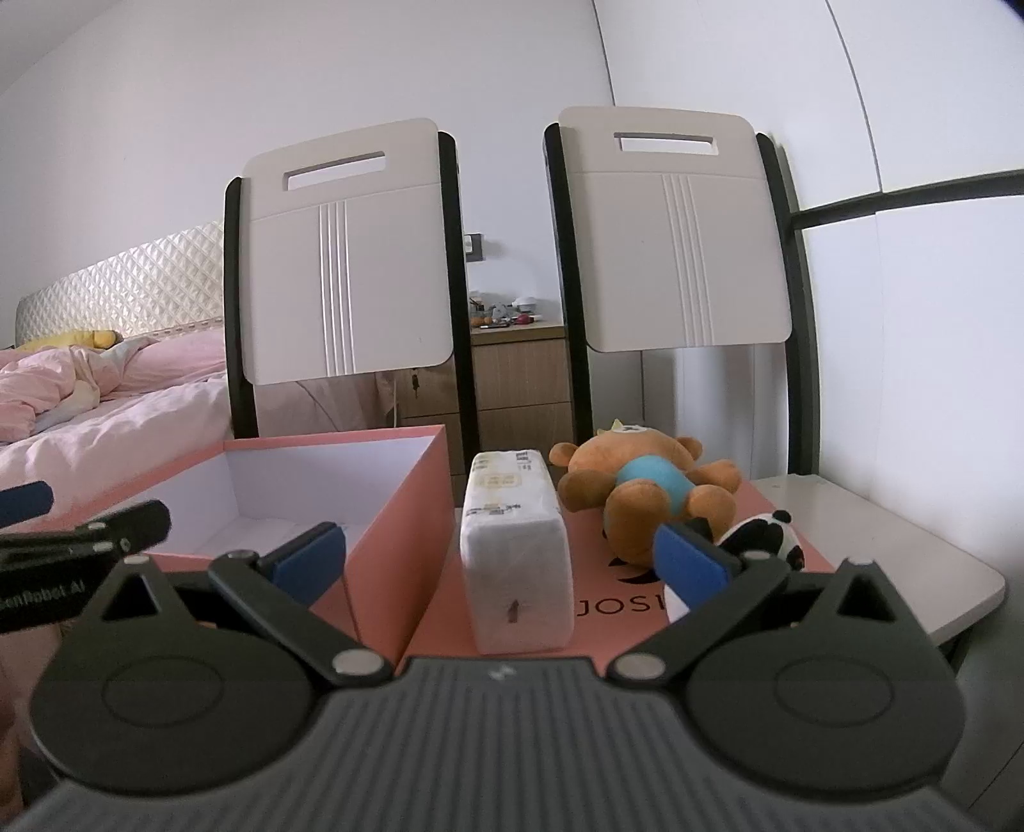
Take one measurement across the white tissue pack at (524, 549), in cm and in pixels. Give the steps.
True size ≈ 5.6 cm
Edges: (461, 558), (567, 544)
Size in pixels = √((567 − 461)² + (558 − 544)²) = 107 px
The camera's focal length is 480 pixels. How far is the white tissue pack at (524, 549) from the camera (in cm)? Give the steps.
Distance = focal length × true size ÷ size in pixels = 480 × 5.6 ÷ 107 = 25.1 cm
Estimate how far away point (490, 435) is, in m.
1.054
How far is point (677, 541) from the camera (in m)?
0.115
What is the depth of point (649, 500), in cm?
30.0
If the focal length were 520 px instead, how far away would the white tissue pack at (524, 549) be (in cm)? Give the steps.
Distance = focal length × true size ÷ size in pixels = 520 × 5.6 ÷ 107 = 27.2 cm
